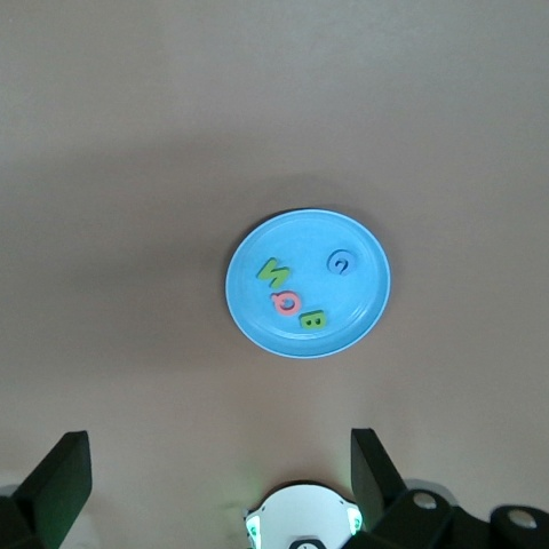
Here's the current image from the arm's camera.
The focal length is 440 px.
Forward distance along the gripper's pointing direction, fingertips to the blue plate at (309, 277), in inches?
About 15.5 inches.
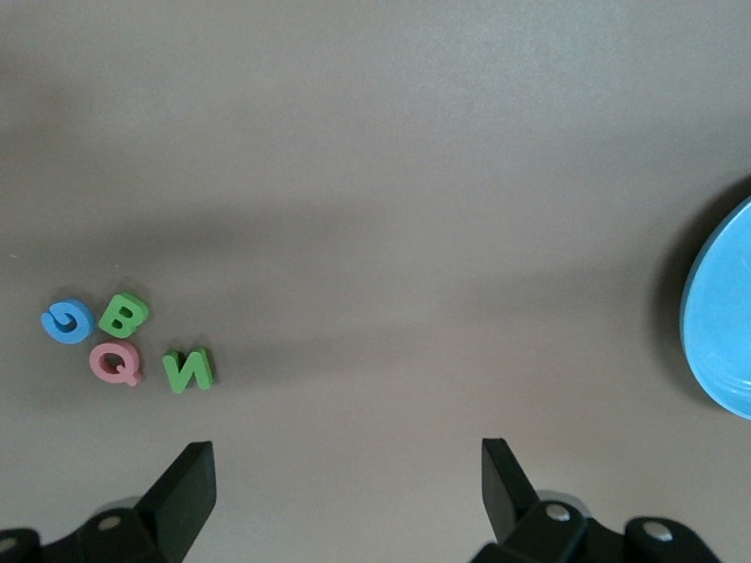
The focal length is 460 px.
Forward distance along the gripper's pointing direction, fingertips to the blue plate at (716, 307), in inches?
About 6.5 inches.
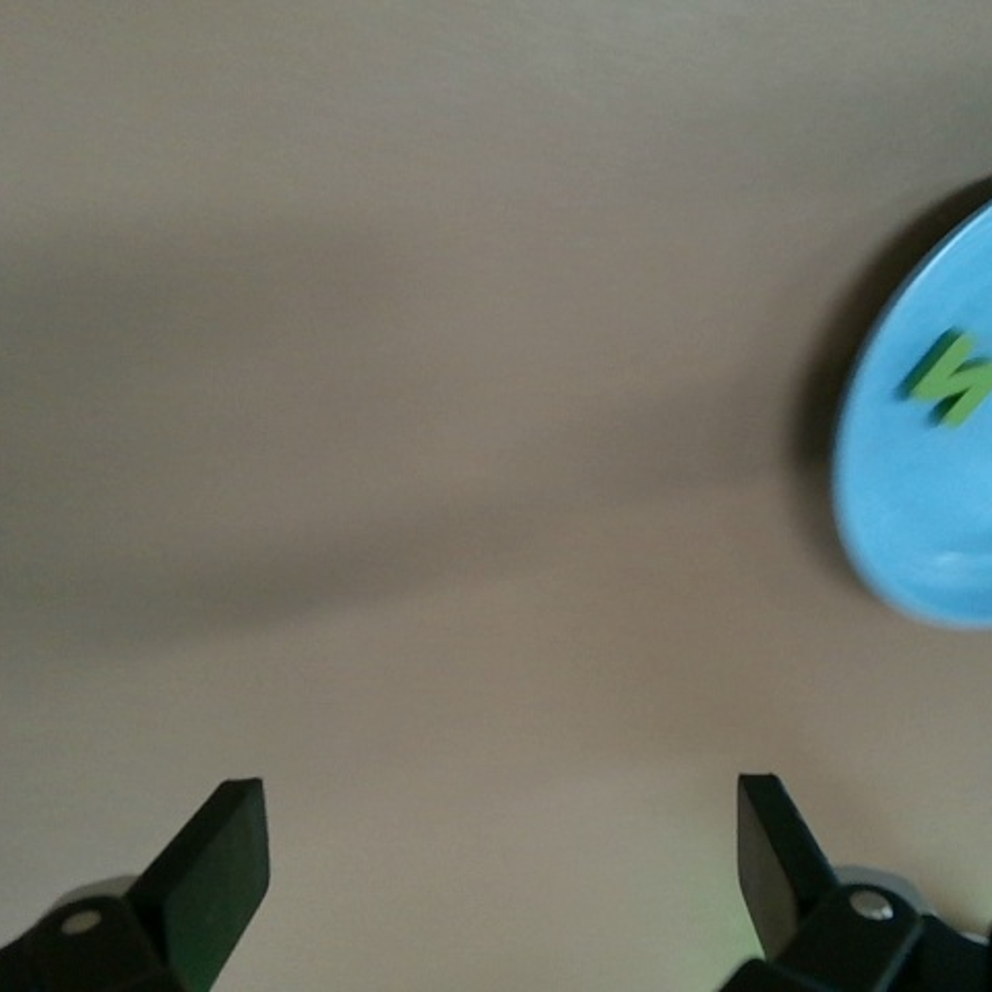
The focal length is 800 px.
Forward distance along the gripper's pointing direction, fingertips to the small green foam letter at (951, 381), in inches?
About 6.3 inches.
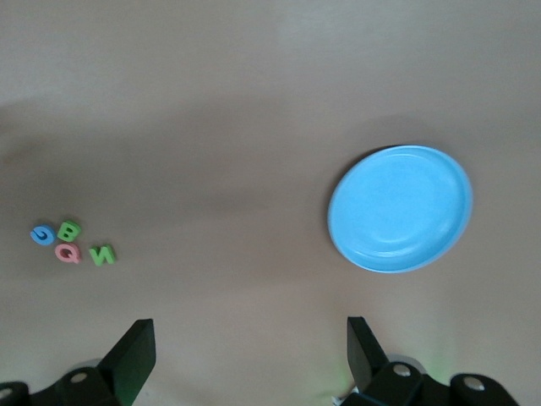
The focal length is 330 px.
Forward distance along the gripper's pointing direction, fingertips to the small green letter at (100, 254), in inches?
About 13.2 inches.
